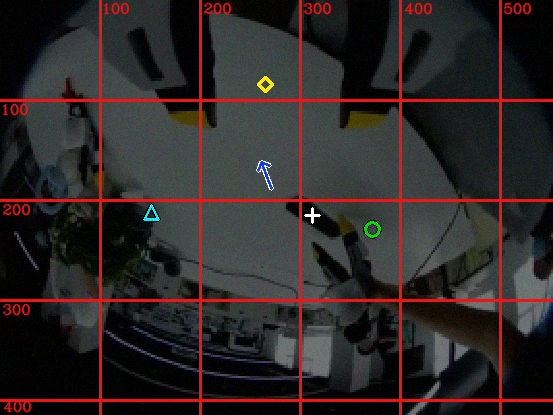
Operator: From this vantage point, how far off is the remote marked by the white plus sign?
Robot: about 0.358 m
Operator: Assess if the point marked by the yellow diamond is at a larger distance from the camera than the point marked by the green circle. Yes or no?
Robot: no
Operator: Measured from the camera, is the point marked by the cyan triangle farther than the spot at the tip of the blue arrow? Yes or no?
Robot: yes
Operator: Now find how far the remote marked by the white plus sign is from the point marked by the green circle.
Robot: about 0.167 m
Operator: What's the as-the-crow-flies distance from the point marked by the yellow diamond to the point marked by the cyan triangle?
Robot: about 0.457 m
